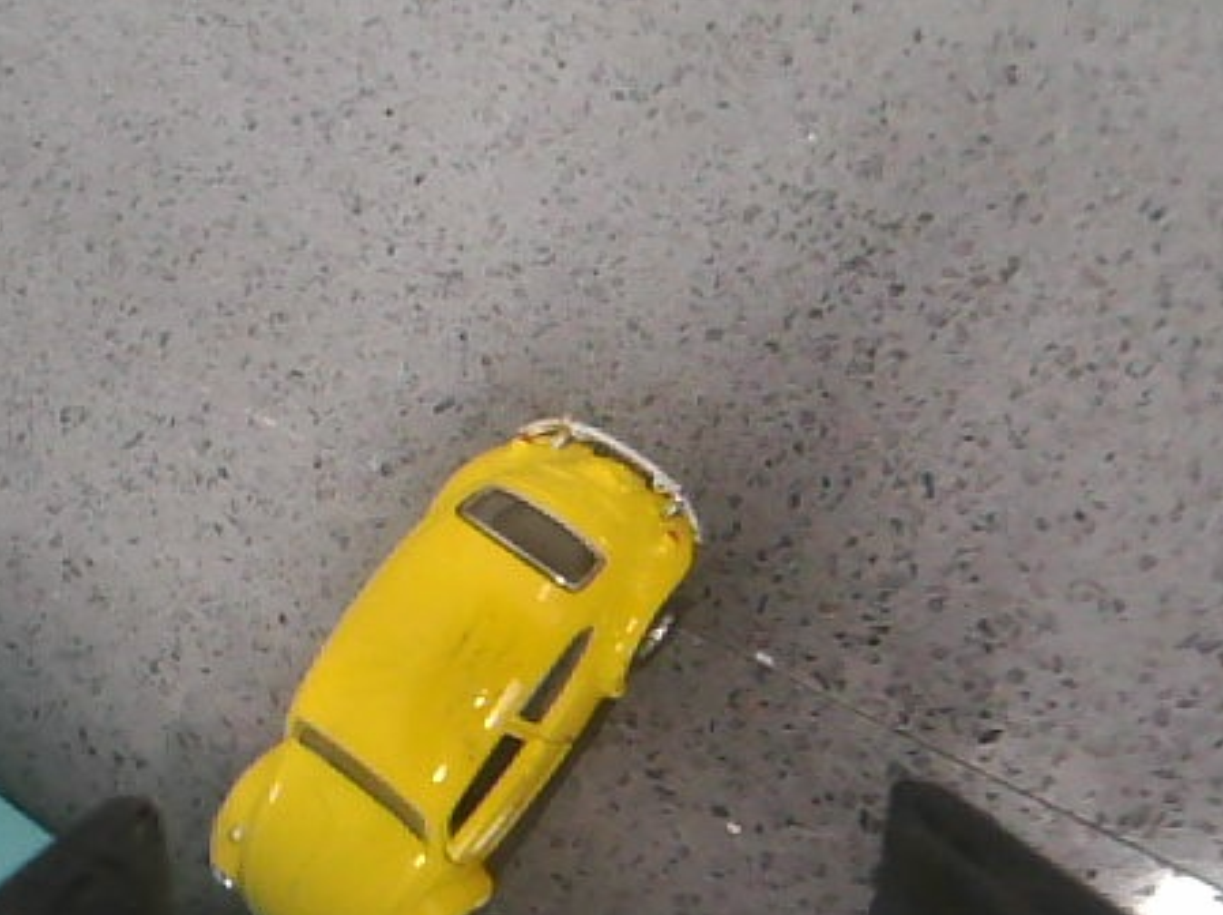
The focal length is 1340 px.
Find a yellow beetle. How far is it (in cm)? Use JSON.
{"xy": [510, 616], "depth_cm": 21.1}
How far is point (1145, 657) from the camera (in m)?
0.221
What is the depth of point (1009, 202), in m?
0.239
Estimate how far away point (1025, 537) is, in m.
0.229
